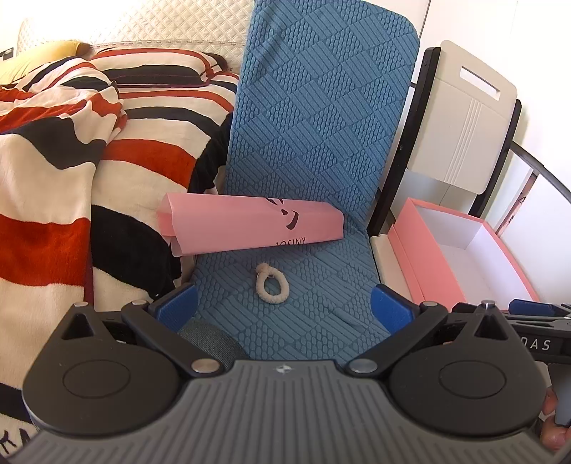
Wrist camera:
Point to the blue textured cushion, then give the depth in centimeters. If something is missing from the image, reply "not visible". -> <314, 125>, 60 centimeters
Any open pink box in view? Answer yes or no. -> Yes
